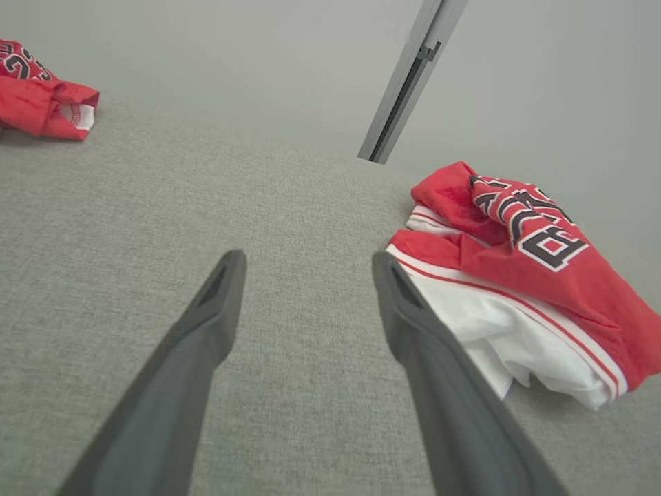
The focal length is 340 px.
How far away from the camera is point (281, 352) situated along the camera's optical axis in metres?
0.17

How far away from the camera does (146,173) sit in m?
0.25

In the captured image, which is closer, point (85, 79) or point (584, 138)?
point (85, 79)

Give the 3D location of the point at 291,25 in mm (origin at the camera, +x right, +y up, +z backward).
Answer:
(-68, 393, -576)

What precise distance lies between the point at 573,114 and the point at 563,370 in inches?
29.54

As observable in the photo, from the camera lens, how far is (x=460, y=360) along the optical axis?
68mm

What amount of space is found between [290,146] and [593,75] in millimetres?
686

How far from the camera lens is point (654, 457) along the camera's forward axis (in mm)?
211

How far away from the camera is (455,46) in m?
0.62

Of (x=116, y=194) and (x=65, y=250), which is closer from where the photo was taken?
(x=65, y=250)

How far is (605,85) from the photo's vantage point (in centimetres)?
67.7

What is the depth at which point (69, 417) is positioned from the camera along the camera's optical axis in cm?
12.4

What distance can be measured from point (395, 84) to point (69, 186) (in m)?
0.61

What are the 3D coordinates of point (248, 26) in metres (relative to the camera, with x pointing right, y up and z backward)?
(-0.143, 0.390, -0.572)

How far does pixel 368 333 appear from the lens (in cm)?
20.1

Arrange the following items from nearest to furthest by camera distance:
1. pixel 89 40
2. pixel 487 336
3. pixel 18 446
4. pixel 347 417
pixel 18 446 → pixel 347 417 → pixel 487 336 → pixel 89 40

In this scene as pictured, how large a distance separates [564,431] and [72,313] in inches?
10.73

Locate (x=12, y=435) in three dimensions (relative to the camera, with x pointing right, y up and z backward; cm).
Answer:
(-11.5, -6.8, -11.4)

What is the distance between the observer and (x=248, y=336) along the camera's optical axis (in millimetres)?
174

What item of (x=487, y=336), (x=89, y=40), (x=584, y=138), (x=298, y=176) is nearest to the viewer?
(x=487, y=336)

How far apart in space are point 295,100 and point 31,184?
1.759 ft

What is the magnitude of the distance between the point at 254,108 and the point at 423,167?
1.295 ft
